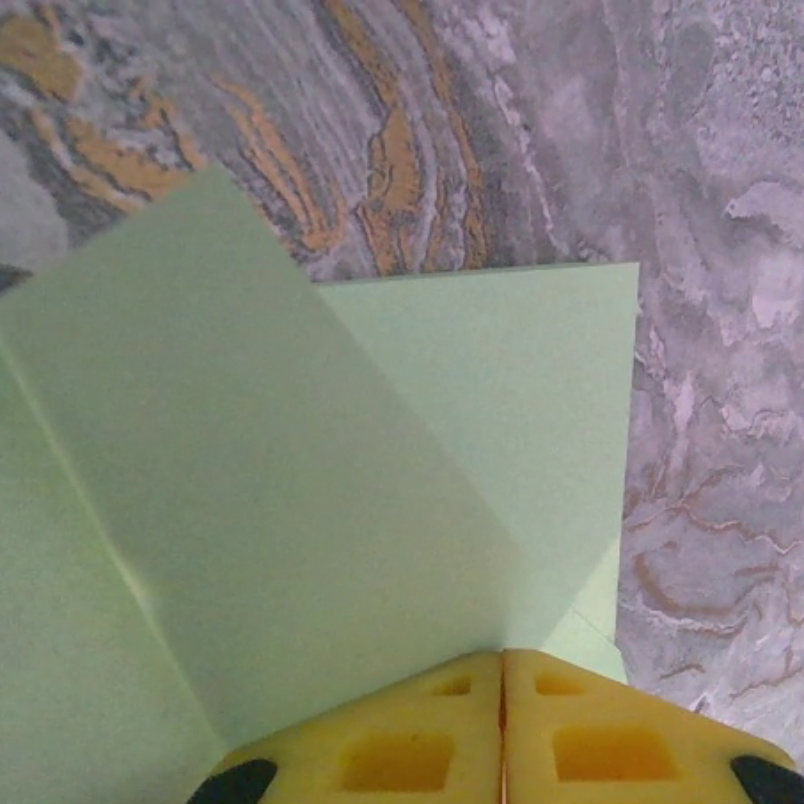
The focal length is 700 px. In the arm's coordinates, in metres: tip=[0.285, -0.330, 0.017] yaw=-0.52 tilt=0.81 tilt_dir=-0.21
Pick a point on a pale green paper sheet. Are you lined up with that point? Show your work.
Pale green paper sheet: at (228, 496)
Where the gripper would land if lowered vertically: (486, 682)
Offset right in the picture ≈ -0.034 m
Offset up in the picture ≈ 0.035 m
Picture right, in the arm's axes = (cos(yaw), sin(yaw)) = (cos(-0.52), sin(-0.52)) = (0.868, -0.497)
Picture up, in the arm's axes = (-sin(yaw), cos(yaw)) = (0.497, 0.868)
Move = offset right × picture right + offset up × picture up = -0.034 × (0.868, -0.497) + 0.035 × (0.497, 0.868) = (-0.012, 0.047) m
Target = tip + move = (0.285, -0.330) + (-0.012, 0.047) = (0.273, -0.283) m
Distance to move = √((-0.012)² + 0.047²) = 0.049 m
Lined up (within 0.02 m)? 0.049 ≥ 0.02, so no
